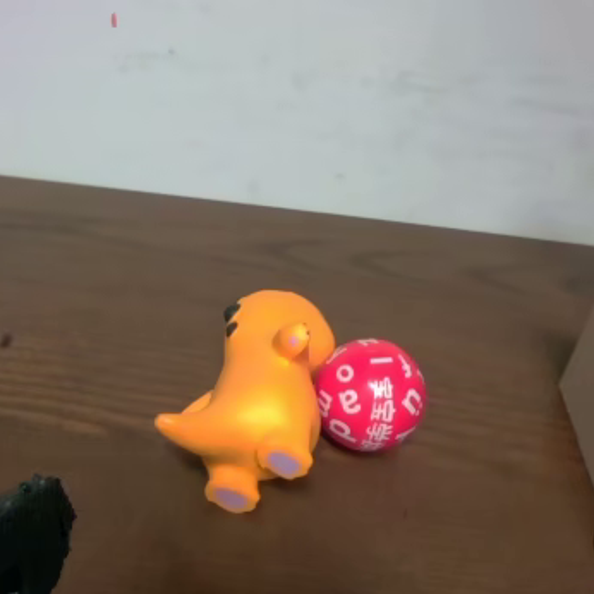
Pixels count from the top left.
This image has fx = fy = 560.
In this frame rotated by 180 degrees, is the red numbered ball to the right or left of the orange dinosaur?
left

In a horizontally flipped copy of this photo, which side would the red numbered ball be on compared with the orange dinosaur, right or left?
left

